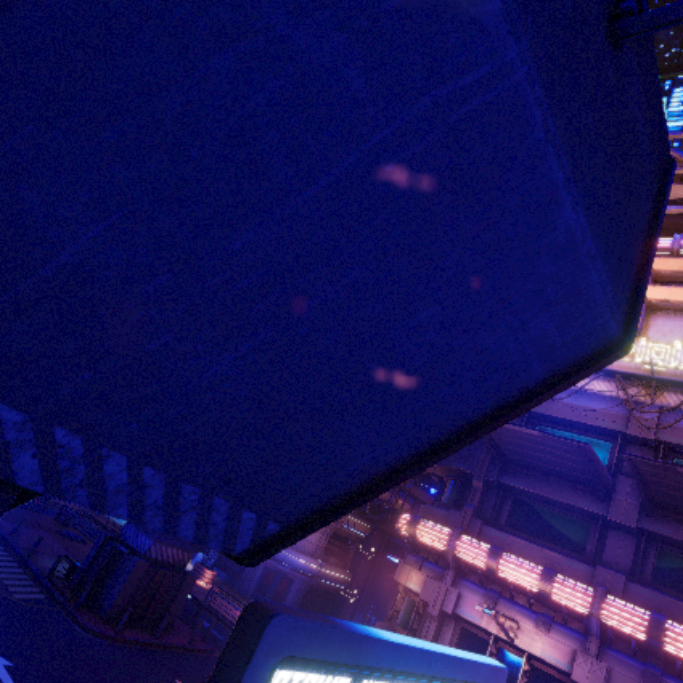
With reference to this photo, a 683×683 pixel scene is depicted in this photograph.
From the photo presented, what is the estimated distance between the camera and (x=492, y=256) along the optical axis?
3.80 meters

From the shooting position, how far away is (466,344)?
14.7ft

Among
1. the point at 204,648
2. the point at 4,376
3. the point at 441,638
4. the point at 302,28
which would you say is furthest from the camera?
the point at 204,648

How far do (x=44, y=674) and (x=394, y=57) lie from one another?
23852mm

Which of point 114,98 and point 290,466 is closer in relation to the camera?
point 114,98

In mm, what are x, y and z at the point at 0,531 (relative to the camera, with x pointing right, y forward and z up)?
(-19146, 33089, -10534)

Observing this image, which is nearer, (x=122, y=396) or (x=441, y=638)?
(x=122, y=396)

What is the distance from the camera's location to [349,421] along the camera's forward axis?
193 inches

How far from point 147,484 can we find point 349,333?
92.2 inches

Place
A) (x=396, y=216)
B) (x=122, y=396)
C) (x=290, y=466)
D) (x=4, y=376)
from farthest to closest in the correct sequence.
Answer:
(x=290, y=466), (x=122, y=396), (x=4, y=376), (x=396, y=216)

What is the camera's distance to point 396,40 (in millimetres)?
2583

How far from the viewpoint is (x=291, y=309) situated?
12.4 feet

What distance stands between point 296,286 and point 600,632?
16.7 m

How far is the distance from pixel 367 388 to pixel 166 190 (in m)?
2.40

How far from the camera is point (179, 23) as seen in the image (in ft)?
7.83

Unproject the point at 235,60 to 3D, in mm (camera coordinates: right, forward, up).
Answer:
(-526, 2539, 1424)

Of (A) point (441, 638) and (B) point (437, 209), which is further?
(A) point (441, 638)

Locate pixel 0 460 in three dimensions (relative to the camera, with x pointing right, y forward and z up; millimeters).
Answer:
(-2521, 4299, -856)

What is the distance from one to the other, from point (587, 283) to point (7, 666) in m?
22.9

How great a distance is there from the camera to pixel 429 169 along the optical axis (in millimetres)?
3169

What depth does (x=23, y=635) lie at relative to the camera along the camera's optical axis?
22163mm

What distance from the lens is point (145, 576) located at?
91.6ft

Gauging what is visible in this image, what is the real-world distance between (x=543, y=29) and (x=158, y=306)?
3031 millimetres
